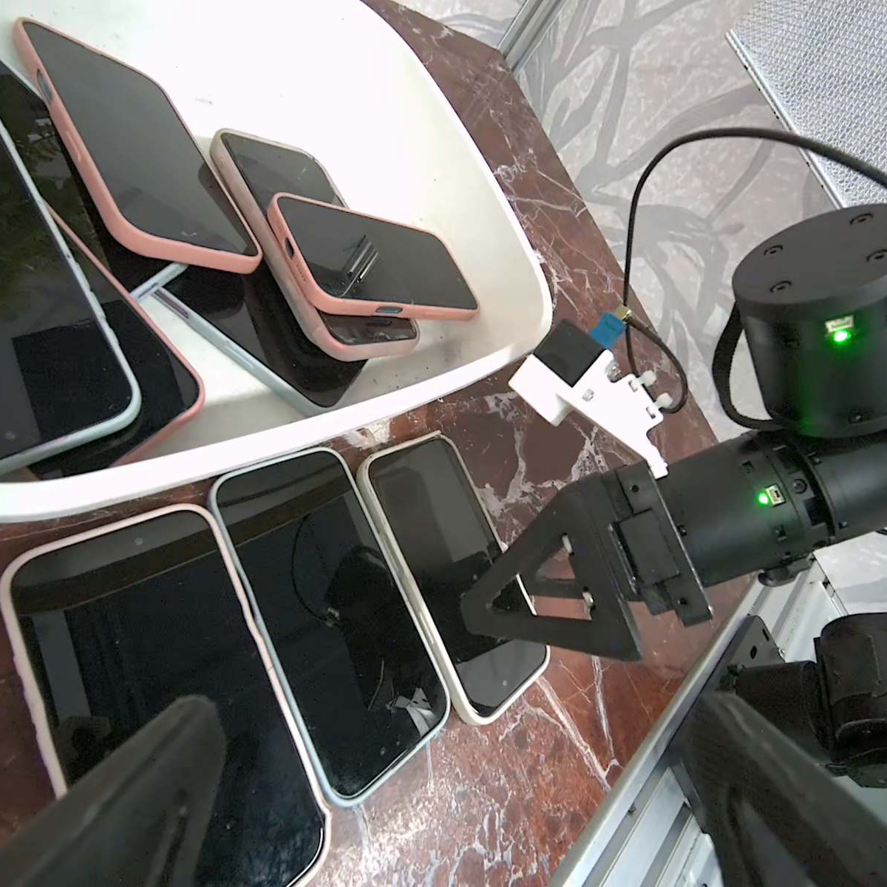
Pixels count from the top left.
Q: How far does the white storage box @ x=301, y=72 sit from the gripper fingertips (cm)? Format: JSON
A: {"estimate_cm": 42.3}
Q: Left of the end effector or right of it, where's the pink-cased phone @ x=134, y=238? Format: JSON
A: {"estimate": "left"}
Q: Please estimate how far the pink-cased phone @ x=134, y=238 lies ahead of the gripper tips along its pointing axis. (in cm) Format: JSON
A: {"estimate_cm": 17.1}
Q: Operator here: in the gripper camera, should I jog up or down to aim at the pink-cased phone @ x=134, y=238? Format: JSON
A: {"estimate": "up"}
